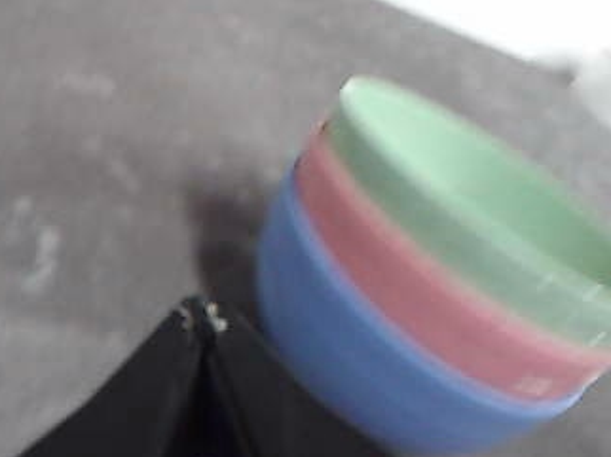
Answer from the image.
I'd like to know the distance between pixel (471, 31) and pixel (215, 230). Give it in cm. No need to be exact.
Close to 73 cm.
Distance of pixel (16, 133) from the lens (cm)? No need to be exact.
40 cm, roughly.
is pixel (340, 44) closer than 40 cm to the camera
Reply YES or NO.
NO
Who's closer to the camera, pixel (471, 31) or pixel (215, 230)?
Pixel (215, 230), by the look of it.
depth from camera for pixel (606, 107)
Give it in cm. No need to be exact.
It's 113 cm away.
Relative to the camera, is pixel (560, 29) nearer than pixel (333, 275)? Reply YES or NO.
NO
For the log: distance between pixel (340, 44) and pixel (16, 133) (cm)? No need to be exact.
That's roughly 44 cm.
